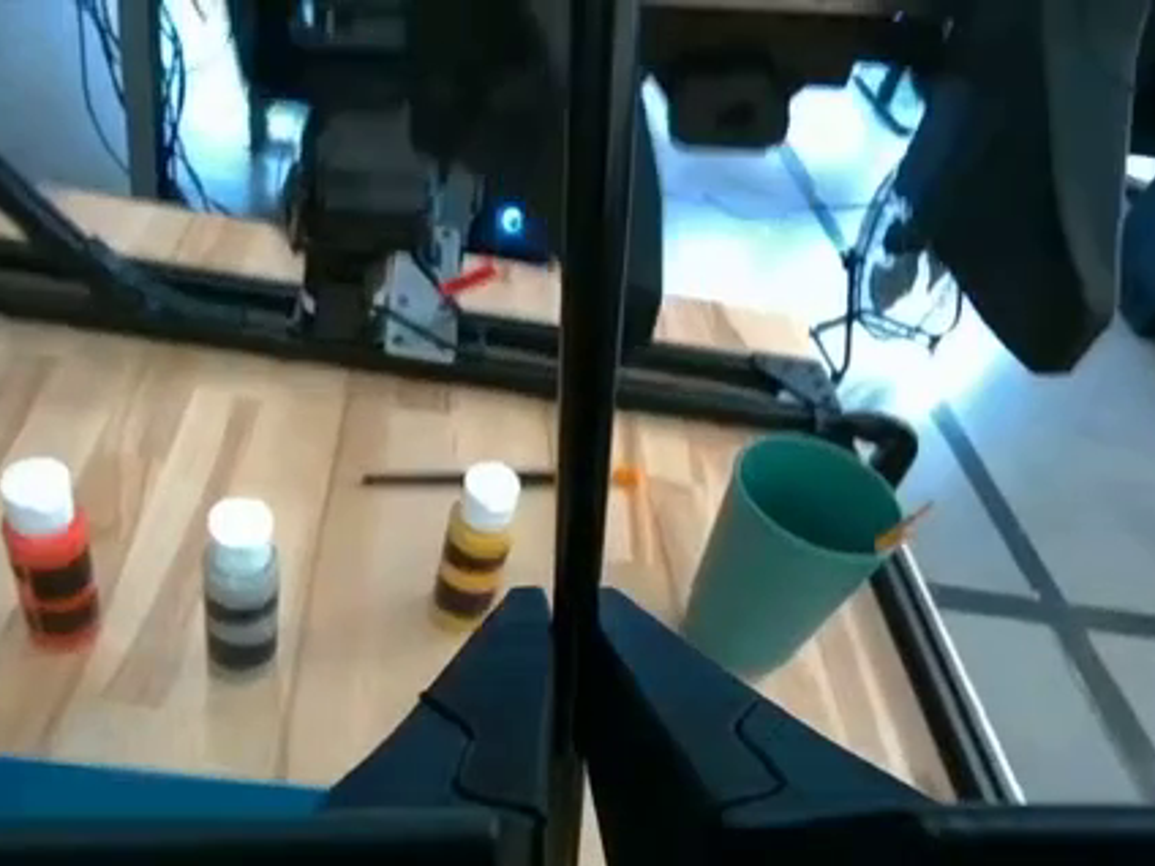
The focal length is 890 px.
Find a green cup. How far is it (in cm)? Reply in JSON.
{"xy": [810, 505], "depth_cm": 46.8}
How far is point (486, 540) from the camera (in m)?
0.437
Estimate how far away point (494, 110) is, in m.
0.152
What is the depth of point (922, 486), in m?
2.157
